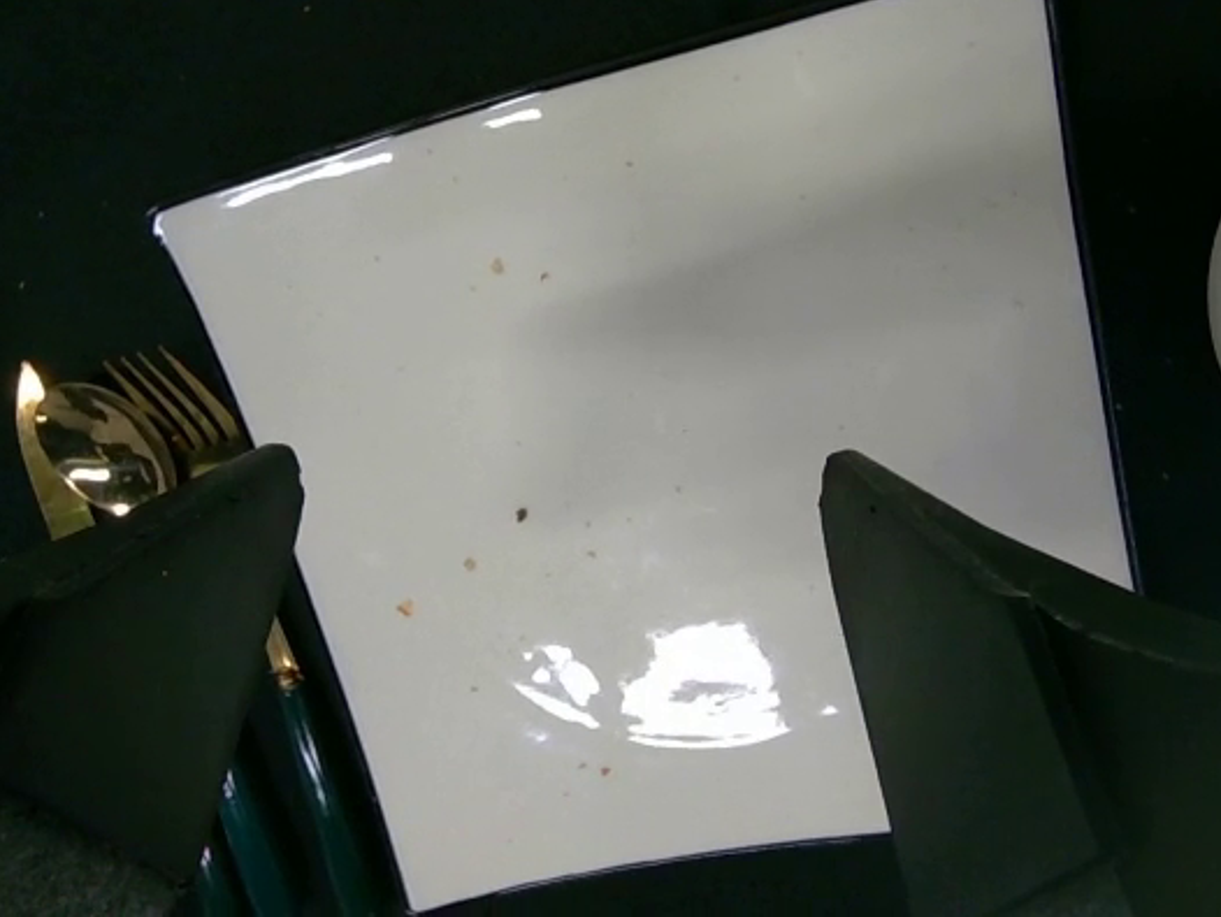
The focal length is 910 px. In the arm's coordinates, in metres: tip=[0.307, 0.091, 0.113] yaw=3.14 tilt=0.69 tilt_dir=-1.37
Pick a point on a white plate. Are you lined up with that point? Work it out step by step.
White plate: pixel (604, 307)
Going straight down, the gripper lands at: (626, 364)
Offset right in the image ≈ -0.005 m
Offset up in the image ≈ 0.015 m
Image right, in the arm's axes = (cos(yaw), sin(yaw)) = (cos(3.14), sin(3.14)) = (-1.000, 0.002)
Image up, in the arm's axes = (-sin(yaw), cos(yaw)) = (-0.002, -1.000)
Move = offset right × image right + offset up × image up = -0.005 × (-1.000, 0.002) + 0.015 × (-0.002, -1.000) = (0.005, -0.015) m
New position = tip + move = (0.307, 0.091) + (0.005, -0.015) = (0.312, 0.076) m
Distance to move = √(0.005² + (-0.015)²) = 0.016 m
Lined up (within 0.02 m)? 0.016 < 0.02, so yes
